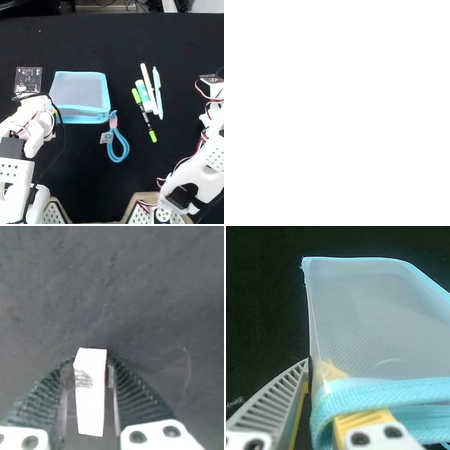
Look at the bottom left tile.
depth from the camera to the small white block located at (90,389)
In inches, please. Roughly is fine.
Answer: Depth: 5 inches.
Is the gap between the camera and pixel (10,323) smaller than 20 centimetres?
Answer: Yes.
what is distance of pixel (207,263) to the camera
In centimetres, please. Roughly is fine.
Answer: That's 9 centimetres.
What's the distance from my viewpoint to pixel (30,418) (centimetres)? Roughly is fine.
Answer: Roughly 8 centimetres from the viewpoint.
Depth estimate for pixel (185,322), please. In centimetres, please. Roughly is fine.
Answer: I'd estimate 10 centimetres.
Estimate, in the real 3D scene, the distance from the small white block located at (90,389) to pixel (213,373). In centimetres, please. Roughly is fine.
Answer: Straight line: 7 centimetres.
